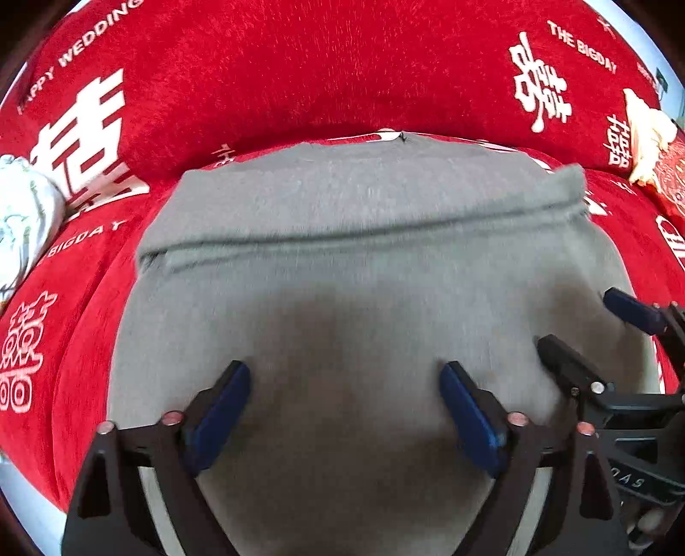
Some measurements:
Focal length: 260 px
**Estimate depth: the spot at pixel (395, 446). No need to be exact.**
About 0.10 m

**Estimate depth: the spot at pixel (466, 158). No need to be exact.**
About 0.25 m

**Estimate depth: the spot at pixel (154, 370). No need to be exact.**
About 0.12 m

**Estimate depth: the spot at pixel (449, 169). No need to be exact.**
About 0.22 m

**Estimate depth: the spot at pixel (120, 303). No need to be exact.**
About 0.16 m

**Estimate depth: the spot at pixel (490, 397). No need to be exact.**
About 0.08 m

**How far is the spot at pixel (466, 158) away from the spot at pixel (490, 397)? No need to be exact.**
About 0.27 m

